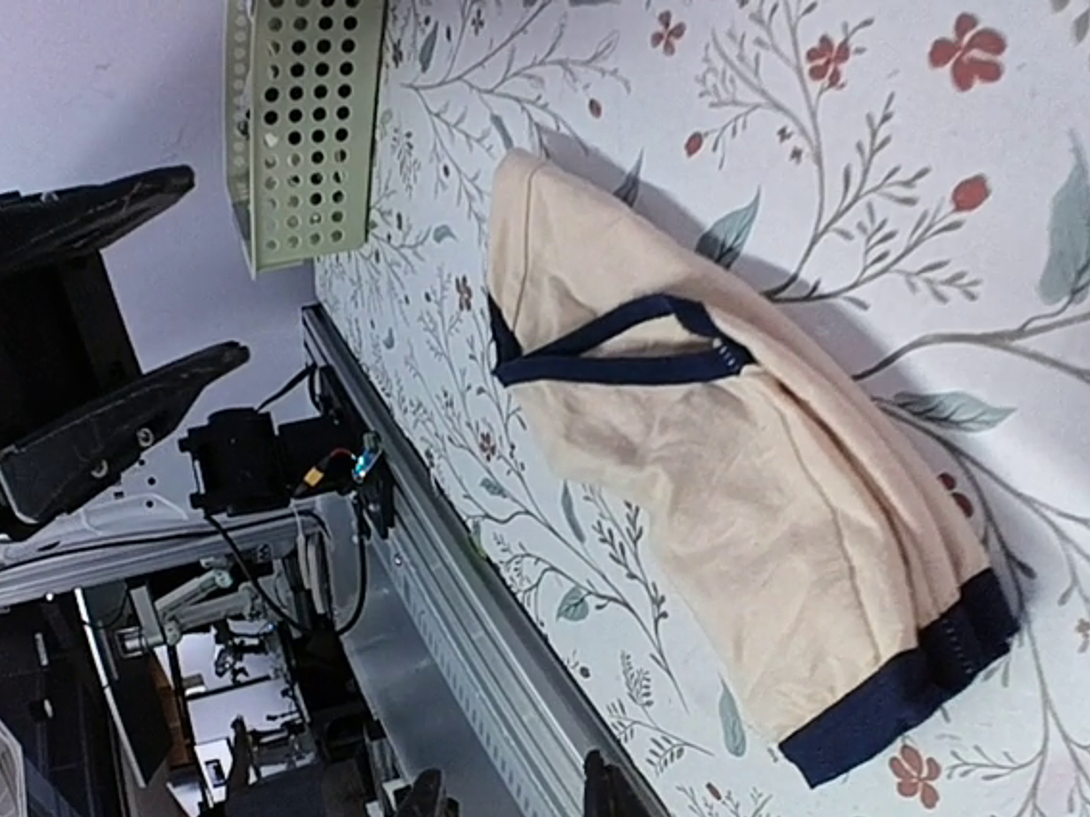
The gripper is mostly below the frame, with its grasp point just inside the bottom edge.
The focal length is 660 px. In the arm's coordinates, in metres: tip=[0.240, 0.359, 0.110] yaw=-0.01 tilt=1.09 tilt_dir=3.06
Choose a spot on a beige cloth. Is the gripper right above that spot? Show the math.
Beige cloth: pixel (804, 529)
Spot straight below the gripper: (825, 638)
Gap right in the picture: about -0.017 m
Gap up in the picture: about 0.016 m
Picture right, in the arm's axes = (cos(yaw), sin(yaw)) = (cos(-0.01), sin(-0.01)) = (1.000, -0.010)
Picture up, in the arm's axes = (-sin(yaw), cos(yaw)) = (0.010, 1.000)
Move = gap right * picture right + gap up * picture up = -0.017 * (1.000, -0.010) + 0.016 * (0.010, 1.000) = (-0.017, 0.016) m
New position = tip + move = (0.240, 0.359) + (-0.017, 0.016) = (0.223, 0.375) m
Distance to move = sqrt((-0.017)^2 + 0.016^2) = 0.023 m
Lined up (within 0.02 m)? 0.023 >= 0.02, so no
